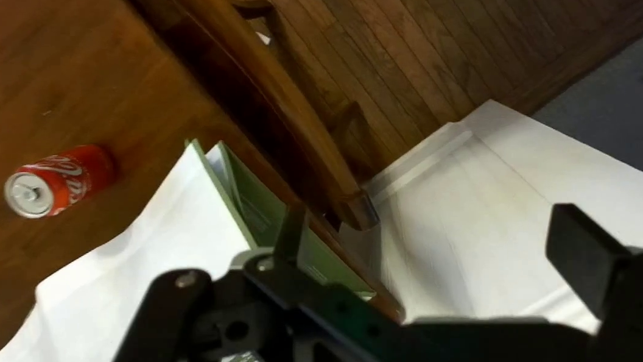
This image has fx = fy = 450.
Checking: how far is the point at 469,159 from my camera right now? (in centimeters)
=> About 94.0 centimeters from the camera.
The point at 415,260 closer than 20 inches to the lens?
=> No.
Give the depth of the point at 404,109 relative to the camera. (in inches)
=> About 45.0 inches.
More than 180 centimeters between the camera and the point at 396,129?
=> No.
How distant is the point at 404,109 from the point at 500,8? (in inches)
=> Around 13.0 inches.
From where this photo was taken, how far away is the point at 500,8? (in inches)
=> It's about 41.2 inches away.
